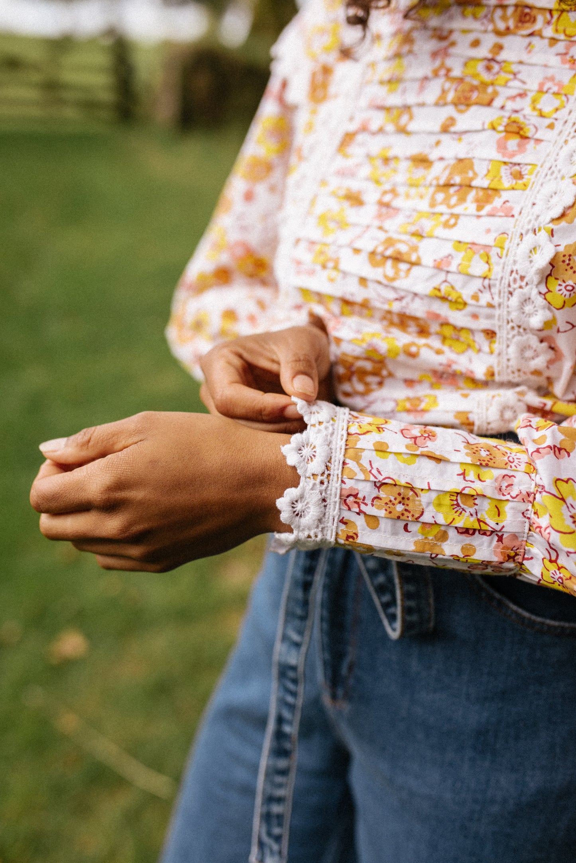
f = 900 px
Operator: I'd like to know the distance between the sleeve cuff at (314, 478) and pixel (453, 714). (in centimetres) Return JSON.
Robot: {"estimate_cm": 20.7}
Operator: I'd like to know the distance between pixel (545, 240) and pixel (414, 319). (in centimetres) Return JSON.
Robot: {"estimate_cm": 10.7}
Operator: Tell me the distance from the viewpoint to the sleeve cuff at (314, 478). (in centimetres) Return JSON.
Robot: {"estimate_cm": 54.7}
Operator: Depth of pixel (270, 442) from the viewer? (in centimetres) Return JSON.
Robot: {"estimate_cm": 56.0}
